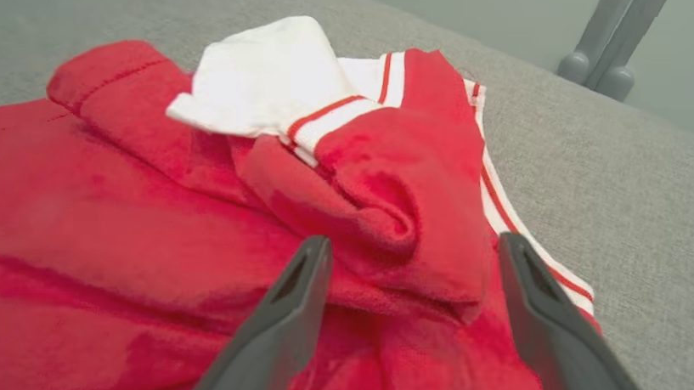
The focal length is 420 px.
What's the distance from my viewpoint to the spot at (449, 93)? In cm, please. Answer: approx. 23.0 centimetres
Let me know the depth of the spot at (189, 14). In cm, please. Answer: approx. 30.1 centimetres
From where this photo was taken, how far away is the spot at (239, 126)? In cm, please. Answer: approx. 16.9 centimetres
